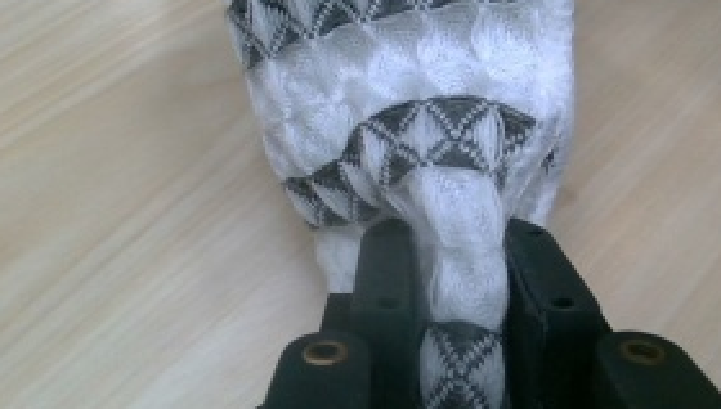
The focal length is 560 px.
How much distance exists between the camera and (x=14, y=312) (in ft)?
0.467

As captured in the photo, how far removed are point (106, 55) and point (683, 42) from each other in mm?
182

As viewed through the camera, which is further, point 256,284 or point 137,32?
point 137,32

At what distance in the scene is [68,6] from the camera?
0.179 m

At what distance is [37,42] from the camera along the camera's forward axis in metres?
0.173

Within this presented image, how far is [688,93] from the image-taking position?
17.1cm

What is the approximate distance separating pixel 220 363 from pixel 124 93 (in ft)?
0.274

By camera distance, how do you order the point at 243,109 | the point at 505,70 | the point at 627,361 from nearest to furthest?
the point at 627,361 → the point at 505,70 → the point at 243,109

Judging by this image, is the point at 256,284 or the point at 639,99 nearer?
the point at 256,284

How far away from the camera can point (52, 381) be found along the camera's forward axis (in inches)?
5.36

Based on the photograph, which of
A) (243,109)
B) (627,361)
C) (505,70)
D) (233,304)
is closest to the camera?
(627,361)

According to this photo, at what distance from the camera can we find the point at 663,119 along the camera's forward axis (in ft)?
0.550

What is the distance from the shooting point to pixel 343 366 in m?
0.061

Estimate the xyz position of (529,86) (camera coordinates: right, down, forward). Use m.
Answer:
(0.026, -0.018, 0.084)

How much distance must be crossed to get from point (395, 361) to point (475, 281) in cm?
1.6

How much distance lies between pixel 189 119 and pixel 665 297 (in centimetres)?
14.2

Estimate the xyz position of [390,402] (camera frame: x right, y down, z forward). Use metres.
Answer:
(0.004, 0.025, 0.068)

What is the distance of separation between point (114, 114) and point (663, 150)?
0.161m

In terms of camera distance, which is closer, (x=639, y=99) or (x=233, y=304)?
(x=233, y=304)

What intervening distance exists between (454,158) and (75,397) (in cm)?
11.2

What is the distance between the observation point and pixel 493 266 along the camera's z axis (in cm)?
7.5

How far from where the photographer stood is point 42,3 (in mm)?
179

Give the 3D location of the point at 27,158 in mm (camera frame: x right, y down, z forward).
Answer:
(-90, -12, 159)
